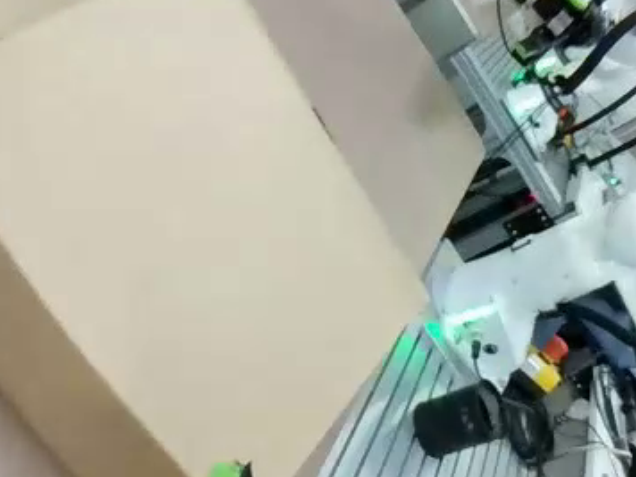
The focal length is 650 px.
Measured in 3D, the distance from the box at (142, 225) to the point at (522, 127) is 1.767 metres.
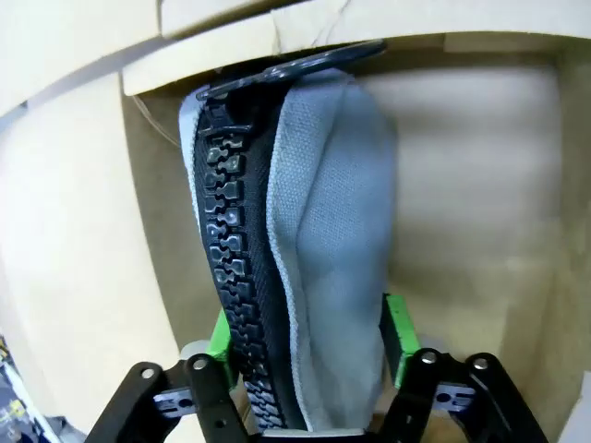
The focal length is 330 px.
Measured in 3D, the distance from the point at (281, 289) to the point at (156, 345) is 0.084 metres.
